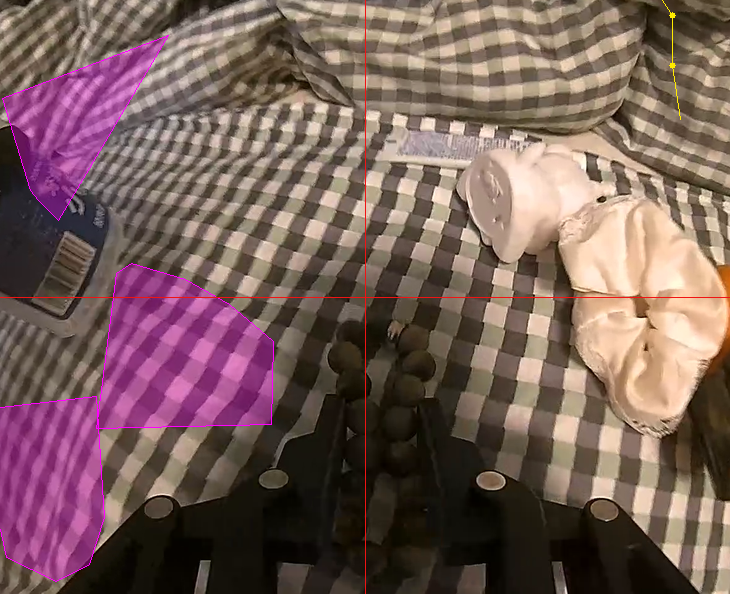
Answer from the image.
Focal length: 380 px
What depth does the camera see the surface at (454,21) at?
~189 mm
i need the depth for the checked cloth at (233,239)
~192 mm
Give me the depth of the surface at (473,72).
~194 mm
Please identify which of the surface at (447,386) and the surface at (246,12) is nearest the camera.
the surface at (447,386)
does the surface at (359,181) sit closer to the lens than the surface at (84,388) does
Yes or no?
no
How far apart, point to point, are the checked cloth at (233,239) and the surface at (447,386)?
~130 mm
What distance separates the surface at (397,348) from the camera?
~143 mm
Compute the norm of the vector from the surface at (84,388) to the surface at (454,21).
~295 mm
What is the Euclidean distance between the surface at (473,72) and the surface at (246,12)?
~176 mm
